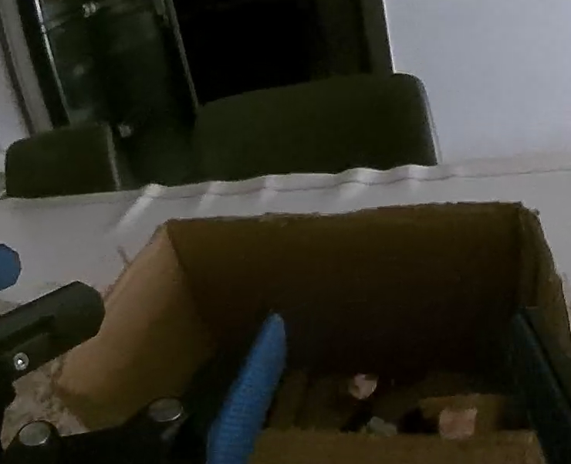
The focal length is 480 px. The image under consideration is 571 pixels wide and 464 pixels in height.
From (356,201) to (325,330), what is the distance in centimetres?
28.5

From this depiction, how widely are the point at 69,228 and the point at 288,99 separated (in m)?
0.42

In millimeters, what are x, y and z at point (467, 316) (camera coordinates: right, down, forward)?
(113, 56, 282)

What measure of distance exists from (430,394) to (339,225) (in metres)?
0.14

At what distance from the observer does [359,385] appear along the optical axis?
0.33m

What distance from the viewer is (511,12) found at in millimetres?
1089

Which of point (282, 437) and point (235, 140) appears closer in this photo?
point (282, 437)

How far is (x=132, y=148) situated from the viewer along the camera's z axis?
1.90m

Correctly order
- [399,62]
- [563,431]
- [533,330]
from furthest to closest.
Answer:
[399,62] → [533,330] → [563,431]

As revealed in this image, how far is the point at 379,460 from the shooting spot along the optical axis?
14.9 centimetres

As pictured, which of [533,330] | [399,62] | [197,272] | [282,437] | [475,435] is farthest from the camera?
[399,62]

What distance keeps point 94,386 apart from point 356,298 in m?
0.17

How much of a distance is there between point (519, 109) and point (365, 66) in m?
0.51

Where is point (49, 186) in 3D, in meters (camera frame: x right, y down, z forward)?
(-0.499, -0.081, 0.906)

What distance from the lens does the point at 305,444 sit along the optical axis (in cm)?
15.3

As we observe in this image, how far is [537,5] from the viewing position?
3.449 ft

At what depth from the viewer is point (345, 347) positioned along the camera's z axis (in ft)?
1.07

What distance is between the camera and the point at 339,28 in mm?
1420

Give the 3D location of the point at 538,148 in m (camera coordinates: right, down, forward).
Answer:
(0.767, -0.250, 1.289)

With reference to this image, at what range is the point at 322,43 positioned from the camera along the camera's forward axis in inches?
57.94

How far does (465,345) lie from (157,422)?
0.26 meters

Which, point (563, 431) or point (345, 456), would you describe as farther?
point (345, 456)
